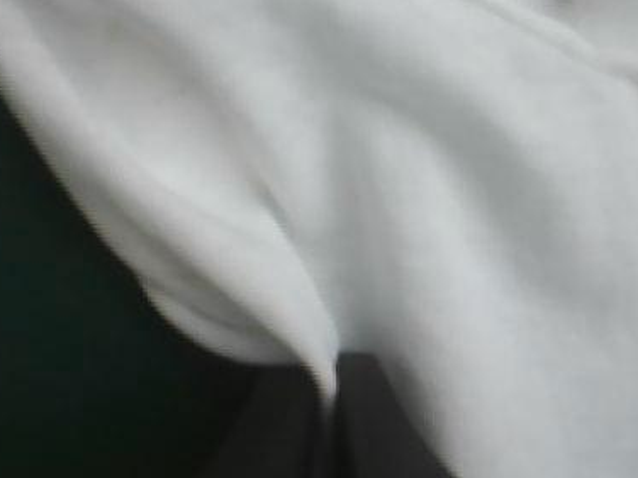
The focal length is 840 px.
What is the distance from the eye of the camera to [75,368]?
116mm

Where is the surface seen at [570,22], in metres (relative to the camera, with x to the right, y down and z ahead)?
(0.035, -0.030, 0.116)

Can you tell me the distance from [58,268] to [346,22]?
51 millimetres

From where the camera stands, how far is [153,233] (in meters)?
0.109

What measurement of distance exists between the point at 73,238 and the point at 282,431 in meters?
0.041

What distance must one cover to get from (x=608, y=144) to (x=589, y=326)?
0.086 ft

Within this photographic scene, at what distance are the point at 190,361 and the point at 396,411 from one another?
34 millimetres

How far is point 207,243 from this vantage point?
0.109 m

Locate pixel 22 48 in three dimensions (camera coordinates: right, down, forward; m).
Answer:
(-0.037, -0.024, 0.105)

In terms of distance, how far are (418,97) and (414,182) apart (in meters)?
0.011

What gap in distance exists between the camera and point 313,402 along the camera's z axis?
0.338 feet

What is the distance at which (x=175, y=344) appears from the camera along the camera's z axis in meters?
0.118

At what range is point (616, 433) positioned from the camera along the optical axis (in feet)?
0.411

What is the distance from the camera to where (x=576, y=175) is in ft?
0.381

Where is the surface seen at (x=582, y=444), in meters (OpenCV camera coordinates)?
(0.038, 0.030, 0.124)

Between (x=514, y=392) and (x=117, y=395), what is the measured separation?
0.181 feet

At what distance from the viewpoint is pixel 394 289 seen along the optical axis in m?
0.114

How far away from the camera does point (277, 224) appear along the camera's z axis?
113 mm
